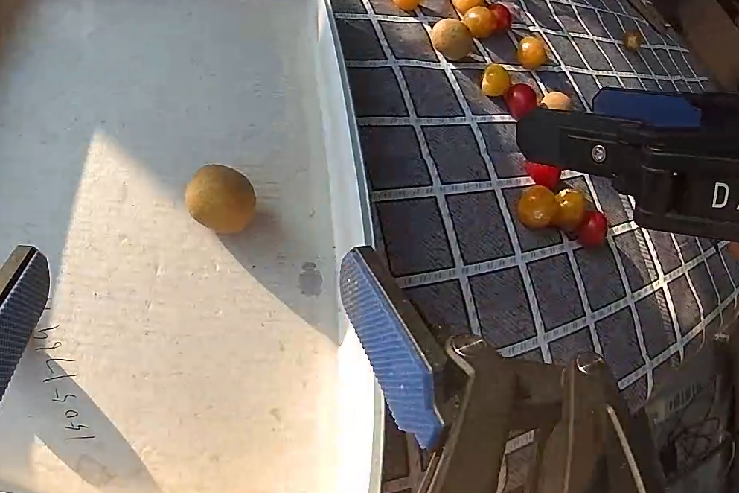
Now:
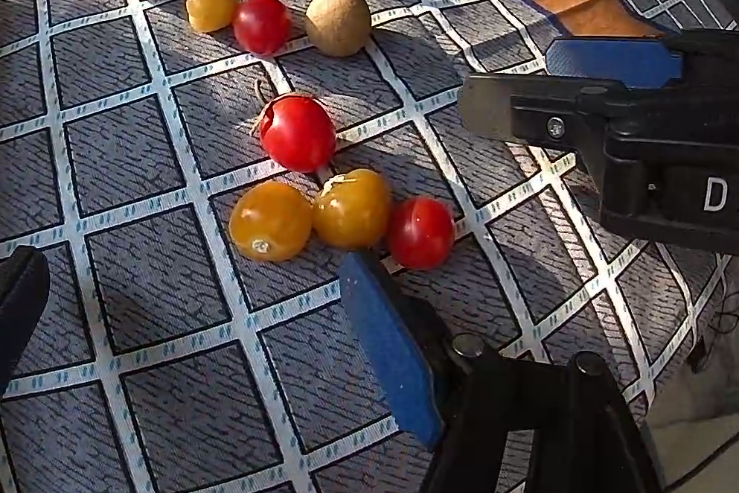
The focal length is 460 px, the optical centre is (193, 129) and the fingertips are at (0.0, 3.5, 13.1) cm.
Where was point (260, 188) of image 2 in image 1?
[536, 187]
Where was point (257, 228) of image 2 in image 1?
[537, 206]
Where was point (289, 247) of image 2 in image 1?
[547, 220]
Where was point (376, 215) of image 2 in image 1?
[581, 212]
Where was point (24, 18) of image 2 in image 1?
[372, 44]
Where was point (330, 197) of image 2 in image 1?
[564, 199]
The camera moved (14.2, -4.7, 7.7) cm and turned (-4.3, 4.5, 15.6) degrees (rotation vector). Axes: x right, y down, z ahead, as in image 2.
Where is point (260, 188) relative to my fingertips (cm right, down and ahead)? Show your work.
Match in image 1: (536, 187)
Lens distortion: too large to triangulate
Depth by eye ≈ 12.3 cm
Right of the camera = (x − centre x) × depth / focal length = (260 − 193) × 12.3 / 460 = 1.8 cm
Down from the camera = (y − centre y) × depth / focal length = (188 − 129) × 12.3 / 460 = 1.6 cm
Offset = (right, down, depth) − fingertips = (1.8, 1.6, 12.3) − (0.0, 3.5, 13.1) = (1.8, -1.9, -0.8) cm
Between the fingers? no
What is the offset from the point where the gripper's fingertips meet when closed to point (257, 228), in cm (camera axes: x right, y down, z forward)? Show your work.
Match in image 1: (537, 206)
Lens distortion: too large to triangulate
Depth by eye ≈ 11.5 cm
Right of the camera = (x − centre x) × depth / focal length = (257 − 193) × 11.5 / 460 = 1.6 cm
Down from the camera = (y − centre y) × depth / focal length = (228 − 129) × 11.5 / 460 = 2.5 cm
Offset = (right, down, depth) − fingertips = (1.6, 2.5, 11.5) − (0.0, 3.5, 13.1) = (1.6, -1.0, -1.6) cm
Between the fingers? maybe
